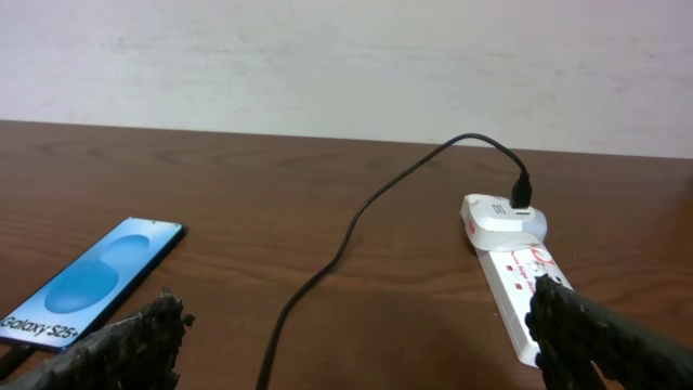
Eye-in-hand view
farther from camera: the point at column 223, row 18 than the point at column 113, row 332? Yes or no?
yes
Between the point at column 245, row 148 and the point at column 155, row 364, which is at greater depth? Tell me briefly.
Looks like the point at column 245, row 148.
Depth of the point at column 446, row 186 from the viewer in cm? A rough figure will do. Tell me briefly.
Depth: 48 centimeters.
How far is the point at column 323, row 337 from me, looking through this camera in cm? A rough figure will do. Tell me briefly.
Maybe 28 centimeters.
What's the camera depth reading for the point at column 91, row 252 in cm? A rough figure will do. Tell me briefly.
Close to 34 centimeters.
